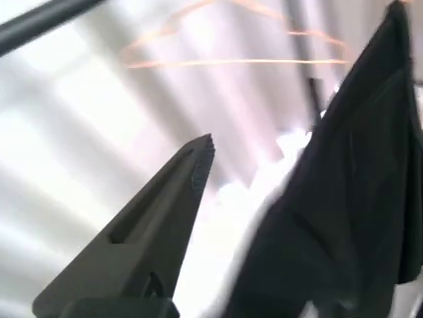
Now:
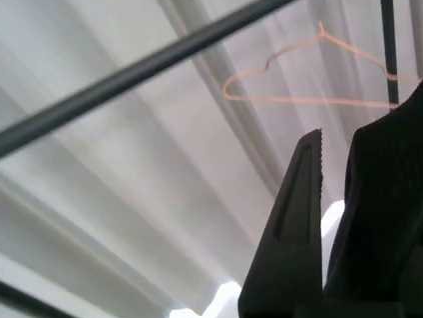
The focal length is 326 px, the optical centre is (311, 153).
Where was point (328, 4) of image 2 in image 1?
out of view
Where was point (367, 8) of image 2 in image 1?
out of view
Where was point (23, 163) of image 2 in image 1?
out of view
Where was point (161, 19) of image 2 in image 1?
out of view
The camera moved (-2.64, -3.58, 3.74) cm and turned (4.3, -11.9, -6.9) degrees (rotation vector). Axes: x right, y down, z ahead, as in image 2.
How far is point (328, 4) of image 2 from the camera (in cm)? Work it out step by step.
In image 1: out of view, so can't triangulate
Estimated depth ≈ 99.2 cm
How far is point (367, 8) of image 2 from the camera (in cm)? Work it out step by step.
In image 1: out of view, so can't triangulate
Estimated depth ≈ 107.7 cm
